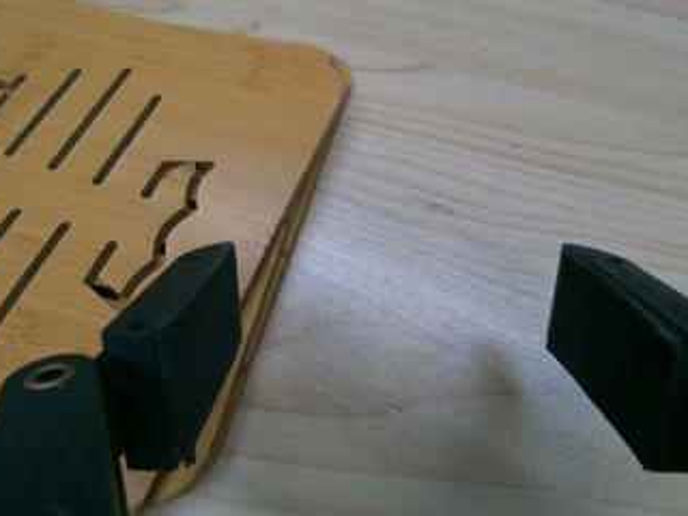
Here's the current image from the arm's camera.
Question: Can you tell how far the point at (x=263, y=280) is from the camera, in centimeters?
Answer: Approx. 12.2 cm.

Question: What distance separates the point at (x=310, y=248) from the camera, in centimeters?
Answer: Approx. 13.3 cm.

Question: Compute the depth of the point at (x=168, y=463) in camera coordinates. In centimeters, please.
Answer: Approx. 7.0 cm.

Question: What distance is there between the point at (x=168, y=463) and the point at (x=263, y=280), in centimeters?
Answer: Approx. 5.8 cm.

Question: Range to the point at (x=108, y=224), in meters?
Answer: Approx. 0.129 m.

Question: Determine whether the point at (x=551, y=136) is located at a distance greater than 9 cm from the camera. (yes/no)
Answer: Yes.

